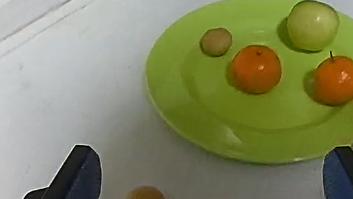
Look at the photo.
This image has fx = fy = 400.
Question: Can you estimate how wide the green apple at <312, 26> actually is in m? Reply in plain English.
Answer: The width across the green apple at <312, 26> works out to 0.052 metres.

